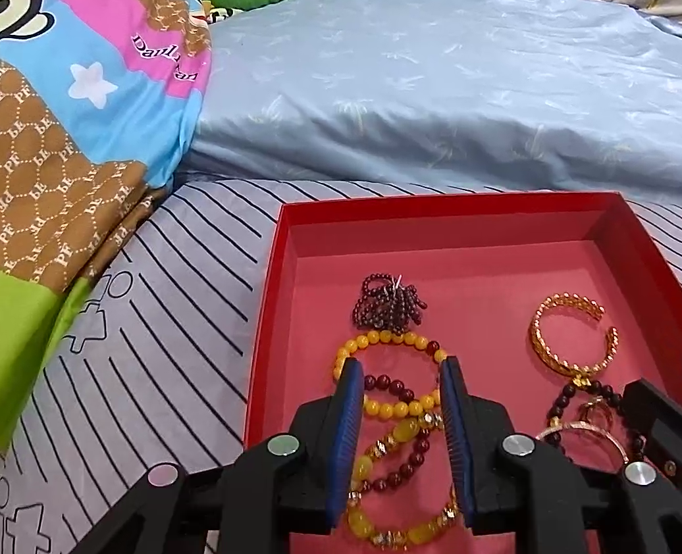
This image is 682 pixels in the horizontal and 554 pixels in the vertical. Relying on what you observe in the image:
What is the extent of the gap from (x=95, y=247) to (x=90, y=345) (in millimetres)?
87

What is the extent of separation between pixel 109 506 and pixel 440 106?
16.39 inches

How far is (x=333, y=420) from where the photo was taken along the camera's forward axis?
90 mm

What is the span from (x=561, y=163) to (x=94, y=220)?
430 millimetres

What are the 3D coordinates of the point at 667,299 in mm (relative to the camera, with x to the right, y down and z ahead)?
(197, 16, 187)

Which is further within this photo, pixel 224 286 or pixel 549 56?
pixel 549 56

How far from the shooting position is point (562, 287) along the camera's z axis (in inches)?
9.68

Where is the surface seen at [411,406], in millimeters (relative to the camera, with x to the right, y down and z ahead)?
(34, 66, 198)

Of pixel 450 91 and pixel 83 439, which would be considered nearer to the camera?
pixel 83 439

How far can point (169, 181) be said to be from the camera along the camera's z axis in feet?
1.312

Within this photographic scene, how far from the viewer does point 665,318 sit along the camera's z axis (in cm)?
18.9

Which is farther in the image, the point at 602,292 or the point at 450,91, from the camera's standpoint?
the point at 450,91

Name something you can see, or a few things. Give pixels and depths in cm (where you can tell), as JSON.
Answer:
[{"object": "cartoon monkey blanket", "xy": [5, 98]}, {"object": "yellow-gold bracelet", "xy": [399, 533]}, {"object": "dark purple bead strand", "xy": [390, 299]}, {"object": "yellow bead bracelet", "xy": [392, 344]}, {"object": "red shallow box", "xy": [267, 310], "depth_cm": 20.8}, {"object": "gold cuff bangle", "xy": [574, 339]}]

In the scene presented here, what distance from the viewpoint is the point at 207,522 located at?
0.070 metres

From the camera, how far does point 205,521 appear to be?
2.73 inches

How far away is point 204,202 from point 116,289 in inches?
4.40

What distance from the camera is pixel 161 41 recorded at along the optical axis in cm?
44.8

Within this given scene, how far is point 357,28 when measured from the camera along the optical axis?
21.77 inches
